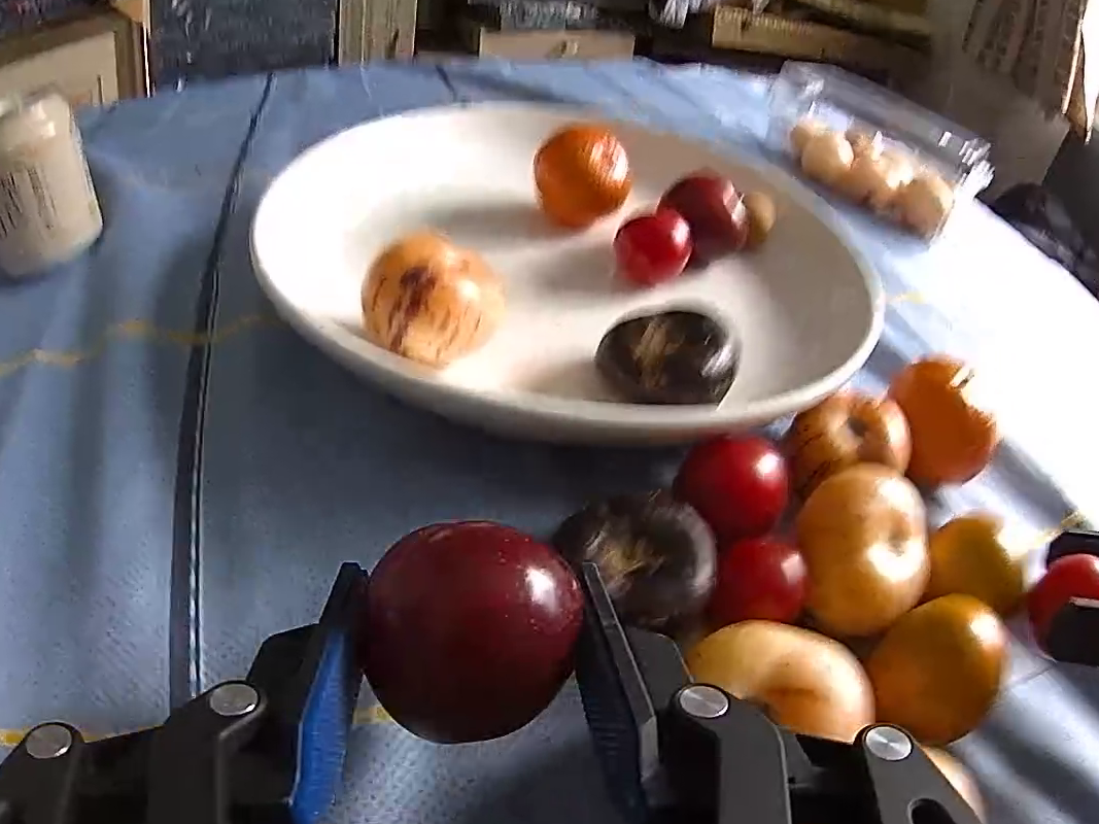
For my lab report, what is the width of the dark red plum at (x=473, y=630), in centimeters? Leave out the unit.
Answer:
3.7
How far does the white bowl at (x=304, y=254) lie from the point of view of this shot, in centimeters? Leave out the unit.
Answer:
23.4
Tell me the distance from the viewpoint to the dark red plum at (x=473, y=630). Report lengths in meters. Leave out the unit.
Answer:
0.094
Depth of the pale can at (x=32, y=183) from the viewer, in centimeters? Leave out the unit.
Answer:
23.6
